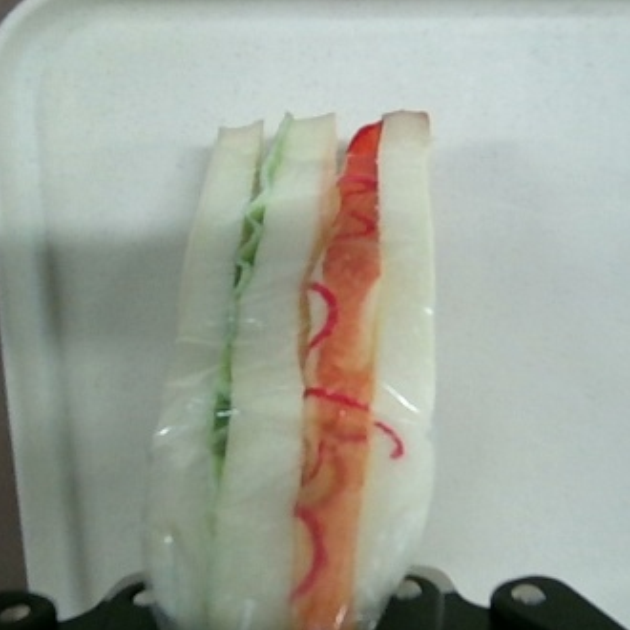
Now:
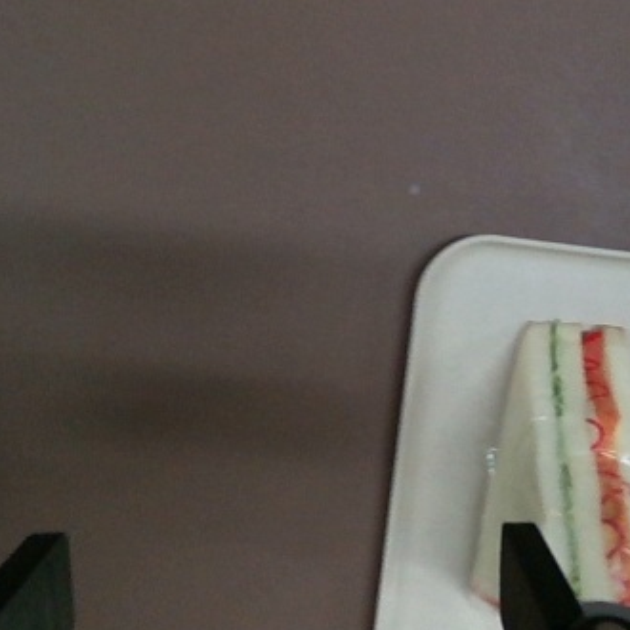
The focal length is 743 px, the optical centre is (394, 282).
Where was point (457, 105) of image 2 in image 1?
out of view
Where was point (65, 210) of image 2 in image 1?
out of view
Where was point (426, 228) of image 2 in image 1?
out of view
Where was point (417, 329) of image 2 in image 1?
[8, 172]
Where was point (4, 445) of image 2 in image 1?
out of view
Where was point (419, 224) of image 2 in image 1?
out of view
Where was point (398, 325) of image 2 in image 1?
out of view
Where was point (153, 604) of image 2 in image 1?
out of view
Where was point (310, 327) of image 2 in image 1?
out of view
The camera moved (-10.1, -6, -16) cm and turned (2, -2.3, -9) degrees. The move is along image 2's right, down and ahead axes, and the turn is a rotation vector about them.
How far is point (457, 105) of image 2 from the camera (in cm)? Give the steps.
In image 1: out of view, so can't triangulate
Depth ≈ 35.7 cm
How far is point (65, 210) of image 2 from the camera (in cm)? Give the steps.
In image 1: out of view, so can't triangulate
Depth ≈ 35.0 cm
